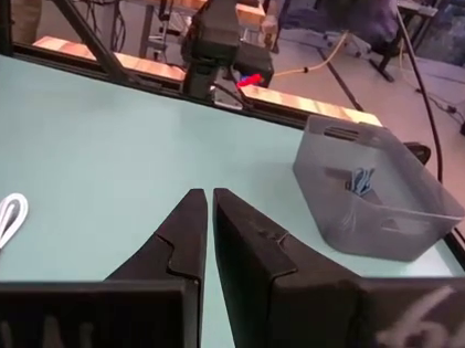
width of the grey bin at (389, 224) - 21.0 centimeters
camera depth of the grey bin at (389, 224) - 38.3 centimeters
